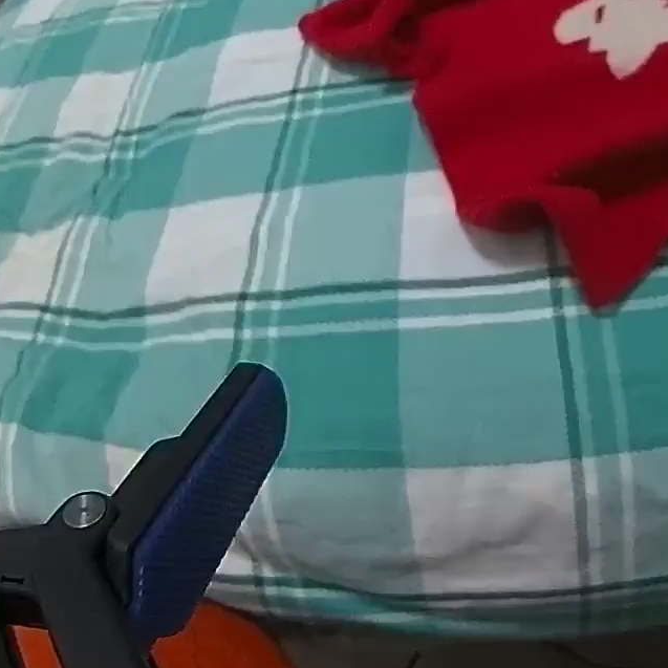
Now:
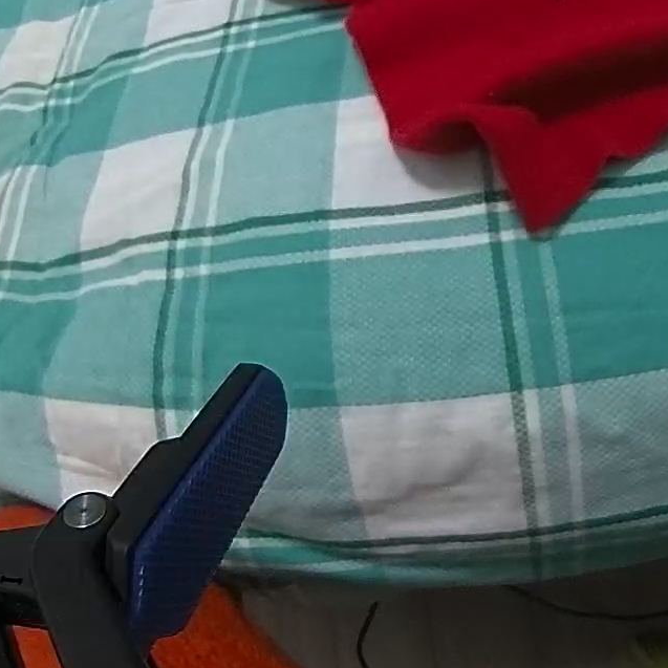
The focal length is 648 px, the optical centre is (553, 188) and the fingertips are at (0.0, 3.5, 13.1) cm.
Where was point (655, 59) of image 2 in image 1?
out of view
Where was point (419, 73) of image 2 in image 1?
[486, 152]
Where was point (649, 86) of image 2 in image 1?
out of view
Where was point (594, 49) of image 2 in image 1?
[653, 133]
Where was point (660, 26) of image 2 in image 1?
out of view
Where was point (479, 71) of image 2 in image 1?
[544, 153]
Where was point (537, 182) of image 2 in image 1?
[599, 260]
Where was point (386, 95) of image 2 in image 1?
[453, 172]
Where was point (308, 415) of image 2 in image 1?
[374, 475]
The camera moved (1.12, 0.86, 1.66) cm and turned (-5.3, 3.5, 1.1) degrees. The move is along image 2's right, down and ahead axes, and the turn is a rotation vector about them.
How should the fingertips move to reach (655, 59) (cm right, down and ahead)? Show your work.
In image 1: out of view, so can't triangulate
Depth ≈ 33.6 cm
Right of the camera ≈ 5.4 cm
Down from the camera ≈ -6.9 cm
Offset = (right, down, depth) − fingertips = (5.4, -6.9, 33.6) − (0.0, 3.5, 13.1) = (5.4, -10.4, 20.5) cm
Between the fingers? no
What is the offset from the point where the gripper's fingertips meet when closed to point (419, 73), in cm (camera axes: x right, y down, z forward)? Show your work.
In image 1: (486, 152)
Lens distortion: too large to triangulate
Depth ≈ 35.3 cm
Right of the camera ≈ -7.5 cm
Down from the camera ≈ -6.4 cm
Offset = (right, down, depth) − fingertips = (-7.5, -6.4, 35.3) − (0.0, 3.5, 13.1) = (-7.5, -9.9, 22.2) cm
Between the fingers? no
